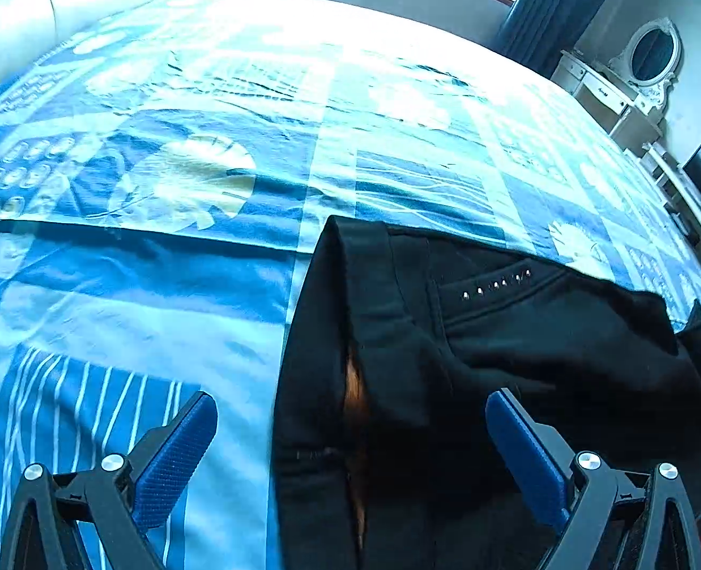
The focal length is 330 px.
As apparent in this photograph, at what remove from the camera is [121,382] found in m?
0.137

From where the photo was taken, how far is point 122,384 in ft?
0.450

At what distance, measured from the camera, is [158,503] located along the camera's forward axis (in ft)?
0.201

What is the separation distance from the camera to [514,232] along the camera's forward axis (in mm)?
288

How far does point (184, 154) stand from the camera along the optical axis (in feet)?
0.805

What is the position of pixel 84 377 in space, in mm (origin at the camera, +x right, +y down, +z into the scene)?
(-146, 48, 131)

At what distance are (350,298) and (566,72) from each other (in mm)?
3022

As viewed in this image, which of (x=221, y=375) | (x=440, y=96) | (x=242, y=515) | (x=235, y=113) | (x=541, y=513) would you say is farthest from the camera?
(x=440, y=96)

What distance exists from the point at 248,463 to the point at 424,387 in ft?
0.306

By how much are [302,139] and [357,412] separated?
250 millimetres

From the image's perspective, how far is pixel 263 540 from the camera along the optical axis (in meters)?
0.114

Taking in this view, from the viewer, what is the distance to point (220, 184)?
234 mm

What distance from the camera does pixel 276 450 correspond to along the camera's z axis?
5.50 inches

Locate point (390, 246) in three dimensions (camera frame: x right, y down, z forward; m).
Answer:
(0.026, -0.025, 0.213)

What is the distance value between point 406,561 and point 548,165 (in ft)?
1.768

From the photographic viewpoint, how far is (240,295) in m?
0.186

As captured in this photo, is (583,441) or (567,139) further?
(567,139)

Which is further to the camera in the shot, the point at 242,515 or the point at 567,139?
the point at 567,139

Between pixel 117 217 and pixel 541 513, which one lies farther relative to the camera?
pixel 117 217

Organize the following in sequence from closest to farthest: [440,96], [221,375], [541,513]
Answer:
[541,513], [221,375], [440,96]

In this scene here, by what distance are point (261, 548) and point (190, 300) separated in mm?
140

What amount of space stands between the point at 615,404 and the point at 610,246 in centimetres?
28.3

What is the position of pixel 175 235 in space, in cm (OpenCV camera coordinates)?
(-11.8, -3.4, 19.9)
